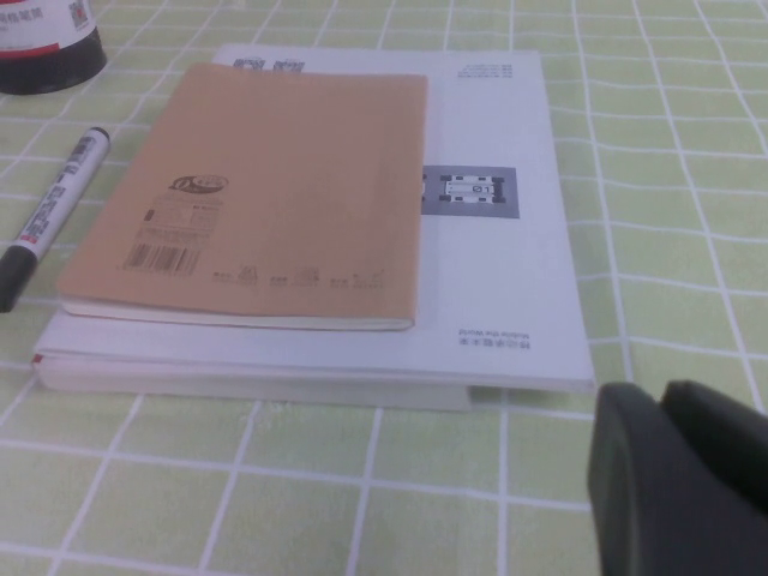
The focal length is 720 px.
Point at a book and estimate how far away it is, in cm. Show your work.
Position in the image: (265, 204)
Opposite edges: (116, 188), (419, 205)
Size in the image = √((419 − 116)² + (205 − 188)²) = 303 px
Real size ≈ 14.0 cm
Depth = focal length × real size / size in the image = 720 × 14.0 / 303 = 33.3 cm
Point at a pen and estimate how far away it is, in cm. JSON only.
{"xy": [19, 261], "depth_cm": 33.8}
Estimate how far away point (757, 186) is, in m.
0.38
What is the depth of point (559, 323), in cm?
28.4
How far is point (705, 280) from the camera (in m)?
0.33
